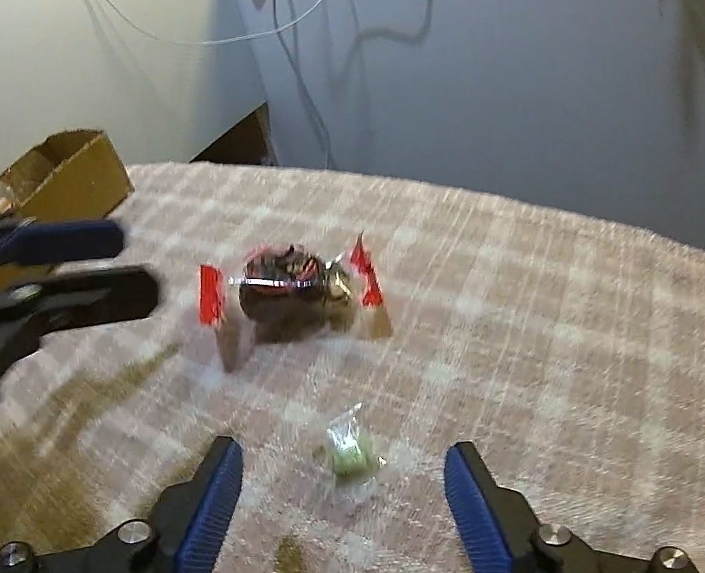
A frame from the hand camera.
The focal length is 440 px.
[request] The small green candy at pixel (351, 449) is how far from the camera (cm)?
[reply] 15.7 cm
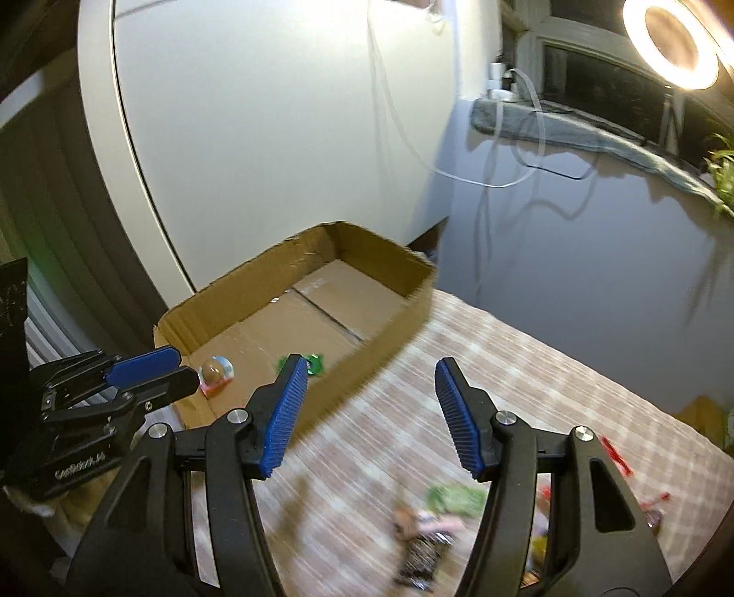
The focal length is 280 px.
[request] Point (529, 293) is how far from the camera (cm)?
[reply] 66.9 cm
